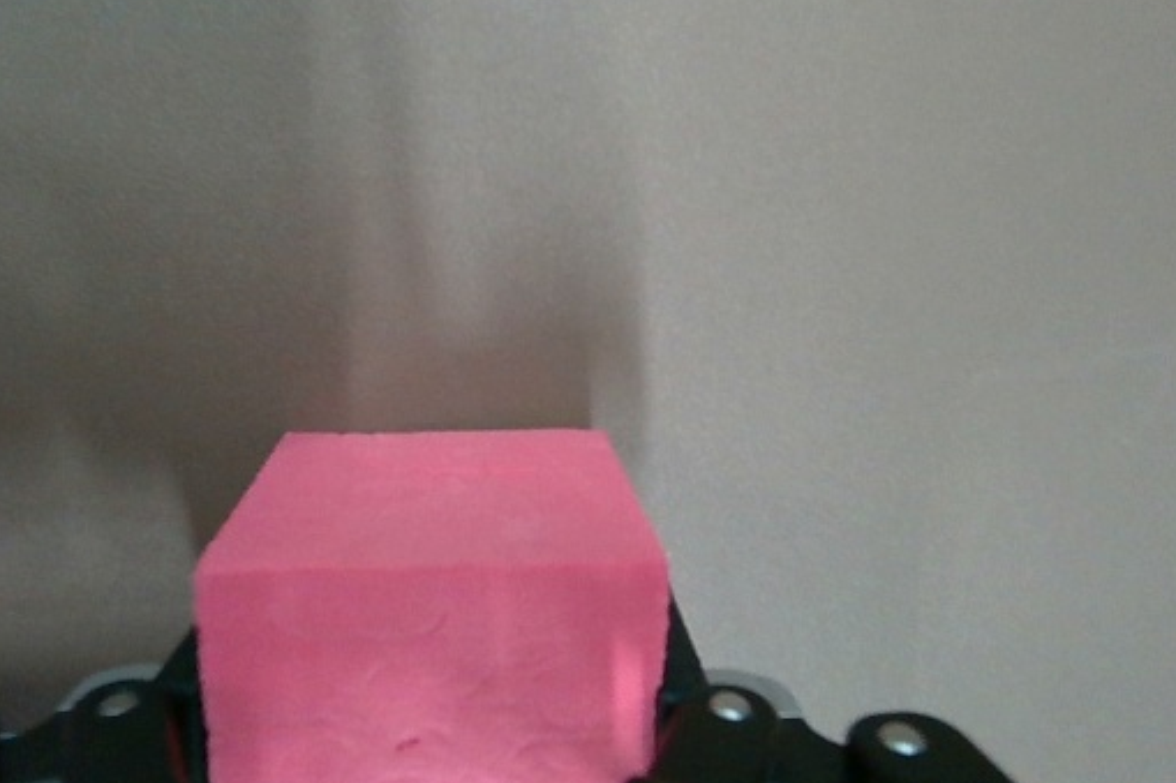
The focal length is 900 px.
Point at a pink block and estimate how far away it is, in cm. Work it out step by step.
Position in the image: (433, 610)
Edges: (202, 642), (664, 642)
Span in pixels = 664 − 202 = 462 px
True span ≈ 5.6 cm
Distance = focal length × true span / span in pixels = 900 × 5.6 / 462 = 10.9 cm
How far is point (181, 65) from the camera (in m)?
0.15
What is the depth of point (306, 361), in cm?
16.6
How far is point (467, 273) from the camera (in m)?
0.17
